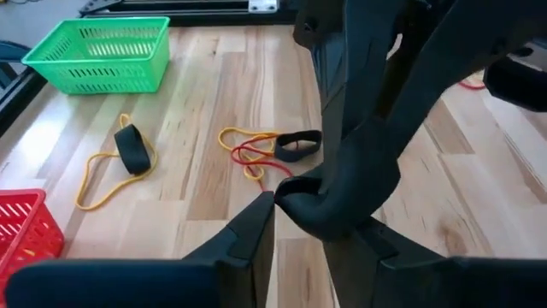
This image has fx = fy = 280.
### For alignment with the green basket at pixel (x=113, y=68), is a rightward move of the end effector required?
No.

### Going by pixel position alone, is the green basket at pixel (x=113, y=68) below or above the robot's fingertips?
The green basket at pixel (x=113, y=68) appears above the robot's fingertips in the shot.

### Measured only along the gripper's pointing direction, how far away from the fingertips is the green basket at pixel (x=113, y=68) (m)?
Approximately 0.253 metres.

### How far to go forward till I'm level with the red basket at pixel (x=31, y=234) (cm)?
Roughly 6.8 centimetres.

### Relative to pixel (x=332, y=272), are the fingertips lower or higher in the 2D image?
In the 2D image, the fingertips appear higher than pixel (x=332, y=272).

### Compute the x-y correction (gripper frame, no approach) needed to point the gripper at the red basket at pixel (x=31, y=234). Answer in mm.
The alignment correction needed for the red basket at pixel (x=31, y=234) in gripper coordinates is 185 millimetres left and 64 millimetres down.

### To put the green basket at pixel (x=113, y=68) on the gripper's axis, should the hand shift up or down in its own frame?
In the gripper frame, the vertical direction toward the green basket at pixel (x=113, y=68) is up.

